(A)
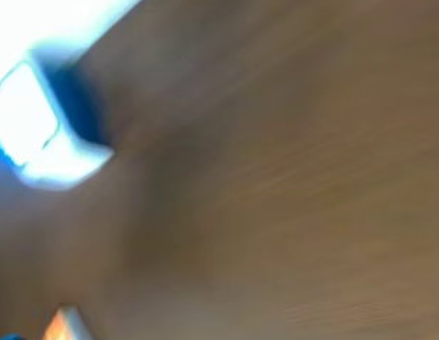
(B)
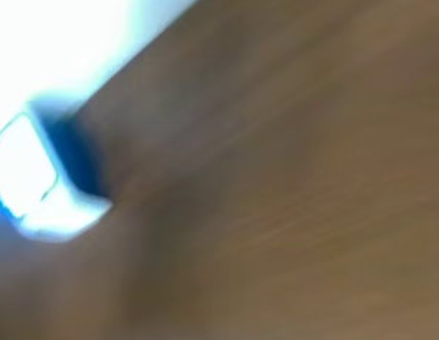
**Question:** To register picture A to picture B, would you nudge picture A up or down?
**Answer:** down

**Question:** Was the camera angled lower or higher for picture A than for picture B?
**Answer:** lower

